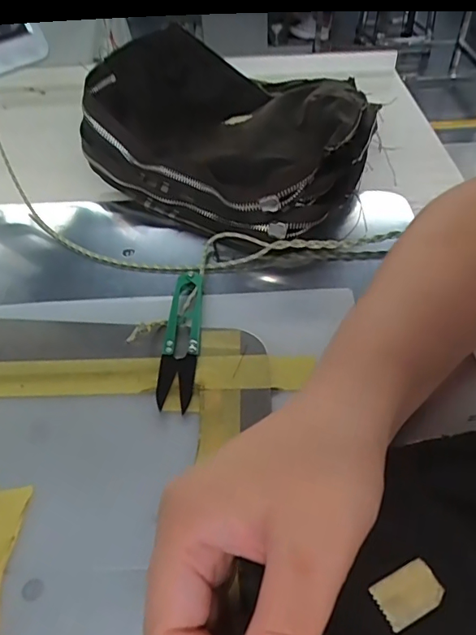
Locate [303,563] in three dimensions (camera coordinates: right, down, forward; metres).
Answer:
(0.019, 0.072, 0.144)

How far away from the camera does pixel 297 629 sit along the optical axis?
138 mm

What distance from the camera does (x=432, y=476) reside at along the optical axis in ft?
0.751

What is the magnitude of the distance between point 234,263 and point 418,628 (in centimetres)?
24.1

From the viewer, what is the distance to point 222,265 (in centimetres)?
35.9

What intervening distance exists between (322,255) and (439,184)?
0.559ft

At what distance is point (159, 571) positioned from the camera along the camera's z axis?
0.156 meters

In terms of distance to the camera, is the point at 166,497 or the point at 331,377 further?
the point at 331,377

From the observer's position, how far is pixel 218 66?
1.578 ft

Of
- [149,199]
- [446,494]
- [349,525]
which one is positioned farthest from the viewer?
[149,199]

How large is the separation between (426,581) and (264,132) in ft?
1.053

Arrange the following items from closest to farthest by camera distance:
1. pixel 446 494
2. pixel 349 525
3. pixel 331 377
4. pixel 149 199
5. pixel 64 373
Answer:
pixel 349 525 → pixel 331 377 → pixel 446 494 → pixel 64 373 → pixel 149 199

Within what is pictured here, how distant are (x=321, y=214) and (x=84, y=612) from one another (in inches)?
11.23

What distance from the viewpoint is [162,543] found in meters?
0.160

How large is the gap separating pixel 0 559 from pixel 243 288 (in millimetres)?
209

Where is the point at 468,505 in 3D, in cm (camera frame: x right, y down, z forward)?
(10.4, 8.5, 22.1)

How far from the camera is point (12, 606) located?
8.41 inches

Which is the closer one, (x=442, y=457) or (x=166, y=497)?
(x=166, y=497)

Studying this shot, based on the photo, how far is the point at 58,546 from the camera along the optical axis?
23.0 centimetres

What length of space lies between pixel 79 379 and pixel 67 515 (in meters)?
0.081

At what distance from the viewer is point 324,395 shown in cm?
18.7

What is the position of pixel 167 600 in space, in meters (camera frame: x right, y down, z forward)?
(-0.022, 0.087, 0.151)

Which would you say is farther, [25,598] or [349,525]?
[25,598]
